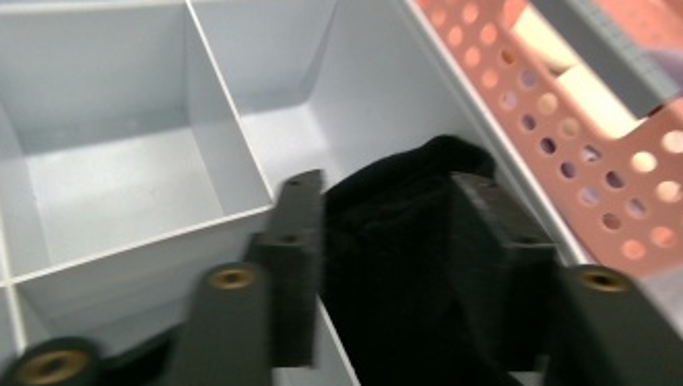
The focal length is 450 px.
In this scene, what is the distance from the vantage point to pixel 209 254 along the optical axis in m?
0.128

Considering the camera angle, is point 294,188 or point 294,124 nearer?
point 294,188

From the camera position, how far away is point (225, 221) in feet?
0.377

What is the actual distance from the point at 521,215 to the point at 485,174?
39 millimetres

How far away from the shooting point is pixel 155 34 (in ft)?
0.506

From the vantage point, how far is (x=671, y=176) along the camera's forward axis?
0.177 m

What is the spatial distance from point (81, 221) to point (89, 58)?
0.185ft

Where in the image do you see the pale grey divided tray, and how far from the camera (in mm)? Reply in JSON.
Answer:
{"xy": [100, 110], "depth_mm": 173}

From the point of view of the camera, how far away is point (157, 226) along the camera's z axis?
16.5cm

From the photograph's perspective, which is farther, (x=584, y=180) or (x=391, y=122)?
(x=584, y=180)

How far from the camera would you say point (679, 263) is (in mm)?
189

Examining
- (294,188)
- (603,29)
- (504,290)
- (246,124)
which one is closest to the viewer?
(504,290)

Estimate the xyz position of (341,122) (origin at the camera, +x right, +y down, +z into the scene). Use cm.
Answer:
(0.0, -3.0, 19.6)

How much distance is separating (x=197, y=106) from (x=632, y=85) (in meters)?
0.162

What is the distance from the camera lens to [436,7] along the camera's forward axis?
0.242 m

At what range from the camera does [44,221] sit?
0.510 feet

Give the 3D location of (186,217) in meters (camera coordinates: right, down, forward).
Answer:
(-0.059, 0.009, 0.170)

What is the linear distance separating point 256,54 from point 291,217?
0.120m

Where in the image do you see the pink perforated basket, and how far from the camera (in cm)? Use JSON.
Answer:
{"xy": [568, 141], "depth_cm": 20.7}
